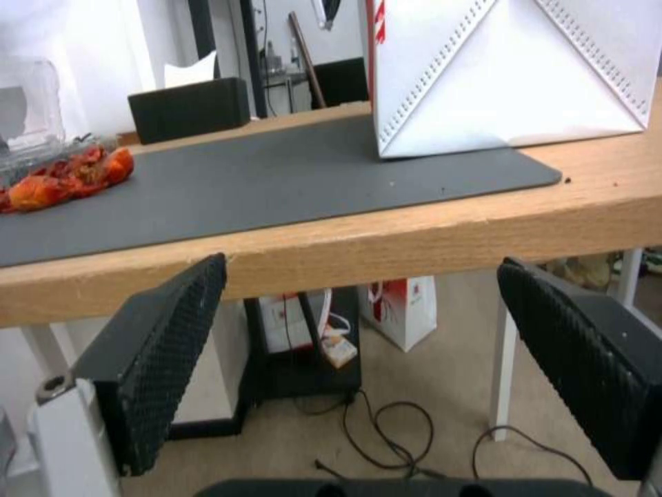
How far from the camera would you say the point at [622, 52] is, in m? Close to 0.242 meters.
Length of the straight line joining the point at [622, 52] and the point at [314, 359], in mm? About 1138 millimeters, straight-line.
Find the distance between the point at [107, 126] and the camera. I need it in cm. It's 78.4 centimeters away.
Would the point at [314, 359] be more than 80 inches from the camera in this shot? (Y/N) N
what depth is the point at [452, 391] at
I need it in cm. About 114.7 centimeters.
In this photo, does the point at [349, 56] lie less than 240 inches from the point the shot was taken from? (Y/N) Y
